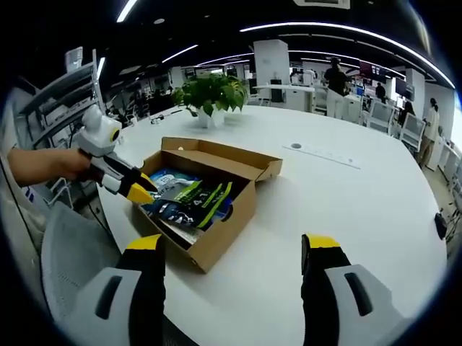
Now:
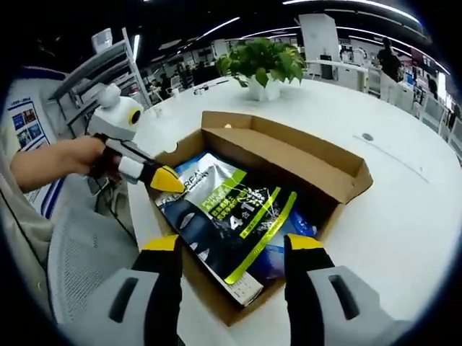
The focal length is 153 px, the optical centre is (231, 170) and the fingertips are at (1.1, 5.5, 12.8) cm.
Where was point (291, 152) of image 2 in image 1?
[227, 161]
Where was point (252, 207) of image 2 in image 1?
[203, 197]
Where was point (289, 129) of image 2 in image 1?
[226, 147]
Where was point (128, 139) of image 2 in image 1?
[110, 152]
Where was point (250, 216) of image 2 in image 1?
[202, 202]
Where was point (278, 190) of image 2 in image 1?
[220, 185]
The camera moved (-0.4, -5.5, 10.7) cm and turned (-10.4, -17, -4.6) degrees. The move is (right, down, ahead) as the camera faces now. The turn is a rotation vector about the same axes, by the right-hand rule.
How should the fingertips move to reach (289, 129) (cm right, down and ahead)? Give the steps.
Same point in image 1: (226, 147)
Lens distortion: too large to triangulate
Depth by eye: about 31.2 cm
Right of the camera: about 12.8 cm
Down from the camera: about -9.1 cm
Offset = (right, down, depth) - fingertips = (12.8, -9.1, 31.2) - (1.1, 5.5, 12.8) = (11.7, -14.6, 18.4) cm
If I closed now, would that point be between the fingertips? no
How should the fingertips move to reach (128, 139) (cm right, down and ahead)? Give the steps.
Same point in image 1: (110, 152)
Lens distortion: too large to triangulate
Depth by eye: about 20.2 cm
Right of the camera: about -16.8 cm
Down from the camera: about -5.0 cm
Offset = (right, down, depth) - fingertips = (-16.8, -5.0, 20.2) - (1.1, 5.5, 12.8) = (-17.9, -10.5, 7.4) cm
If I closed now, would that point be between the fingertips? no
